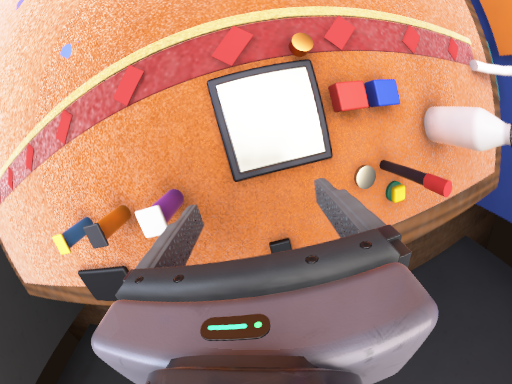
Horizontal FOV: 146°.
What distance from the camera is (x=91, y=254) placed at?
0.30 metres

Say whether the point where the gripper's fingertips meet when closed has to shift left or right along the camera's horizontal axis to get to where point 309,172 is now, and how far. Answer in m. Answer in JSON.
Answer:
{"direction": "right", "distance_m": 0.073}

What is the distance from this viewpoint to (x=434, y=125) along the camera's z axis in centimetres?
22.5

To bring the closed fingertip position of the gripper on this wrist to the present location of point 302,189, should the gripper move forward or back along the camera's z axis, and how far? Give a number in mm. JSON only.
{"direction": "forward", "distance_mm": 93}

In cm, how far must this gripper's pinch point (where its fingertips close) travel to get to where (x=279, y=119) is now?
11.5

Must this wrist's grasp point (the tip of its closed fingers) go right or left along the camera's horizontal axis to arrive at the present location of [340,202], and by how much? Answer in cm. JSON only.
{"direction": "right", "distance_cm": 5.4}

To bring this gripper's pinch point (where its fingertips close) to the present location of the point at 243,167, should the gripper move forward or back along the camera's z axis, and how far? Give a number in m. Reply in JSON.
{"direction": "forward", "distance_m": 0.066}

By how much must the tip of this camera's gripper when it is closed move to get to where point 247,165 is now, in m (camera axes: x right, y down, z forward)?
(-0.011, -0.044, 0.065)

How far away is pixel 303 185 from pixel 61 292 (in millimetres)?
745

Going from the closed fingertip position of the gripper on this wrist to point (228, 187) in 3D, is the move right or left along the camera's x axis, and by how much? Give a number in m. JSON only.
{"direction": "left", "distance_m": 0.038}

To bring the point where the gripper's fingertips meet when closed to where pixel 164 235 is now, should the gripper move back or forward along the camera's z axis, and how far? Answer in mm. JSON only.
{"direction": "back", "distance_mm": 53}

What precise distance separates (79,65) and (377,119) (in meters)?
0.49

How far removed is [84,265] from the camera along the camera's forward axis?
12.17 inches

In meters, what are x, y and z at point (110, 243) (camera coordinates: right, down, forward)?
(-0.266, 0.094, 0.293)

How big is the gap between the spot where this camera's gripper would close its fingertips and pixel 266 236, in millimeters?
127

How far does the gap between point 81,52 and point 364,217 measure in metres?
0.44

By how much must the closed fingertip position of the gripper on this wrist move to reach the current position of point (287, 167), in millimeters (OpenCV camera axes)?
(40, -43, 73)

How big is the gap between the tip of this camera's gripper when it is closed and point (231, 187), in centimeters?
9.5

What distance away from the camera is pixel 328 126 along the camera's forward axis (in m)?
0.25

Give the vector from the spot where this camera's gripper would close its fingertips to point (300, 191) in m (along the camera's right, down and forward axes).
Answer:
(0.062, -0.012, 0.094)
